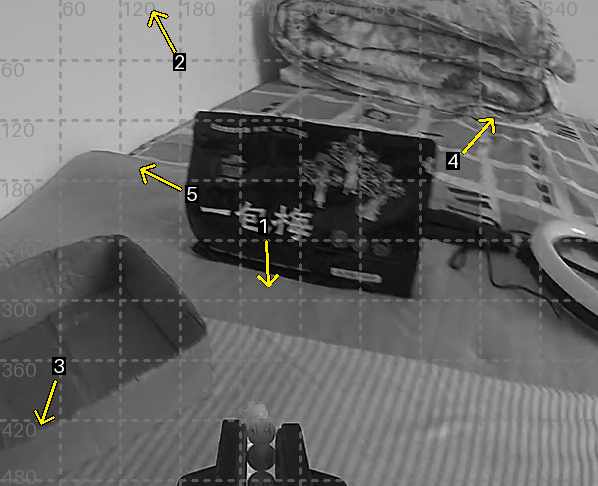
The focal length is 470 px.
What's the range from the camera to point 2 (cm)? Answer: 73.7
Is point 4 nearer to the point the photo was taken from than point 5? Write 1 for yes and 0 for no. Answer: 0
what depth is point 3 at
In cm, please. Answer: 28.1
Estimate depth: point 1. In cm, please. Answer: 44.7
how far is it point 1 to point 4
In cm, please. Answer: 86.0
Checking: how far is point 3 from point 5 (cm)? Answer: 43.3
